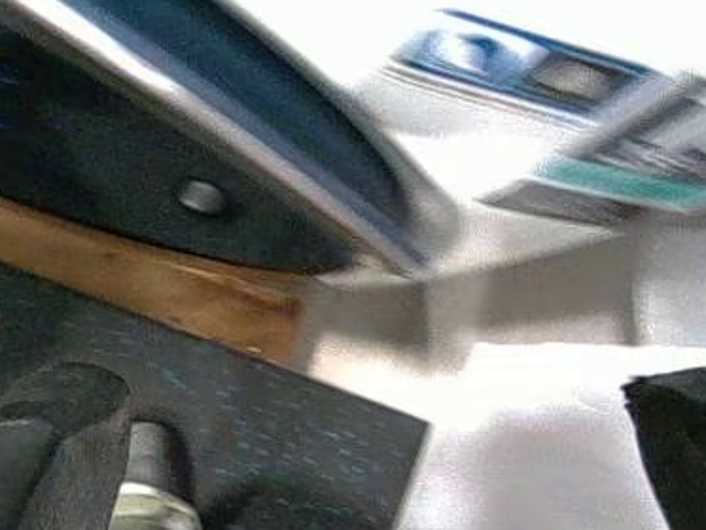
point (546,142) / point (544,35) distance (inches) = 1.9
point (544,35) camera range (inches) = 6.2
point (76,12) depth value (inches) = 5.7
